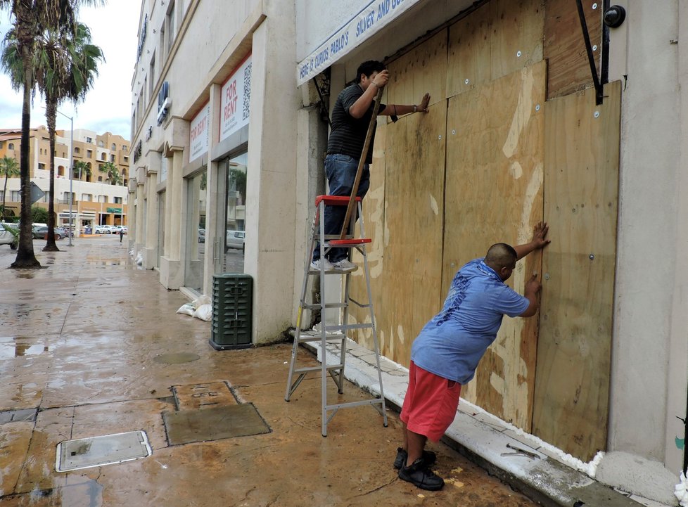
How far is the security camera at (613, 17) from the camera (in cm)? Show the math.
Edge pixels: (614, 5), (614, 29)
Actual span ≈ 13.6 cm
Apparent span = 29 − 5 = 24 px
Focal length ≈ 500 px
Distance = focal length × actual span ÷ apparent span = 500 × 13.6 ÷ 24 = 283.3 cm
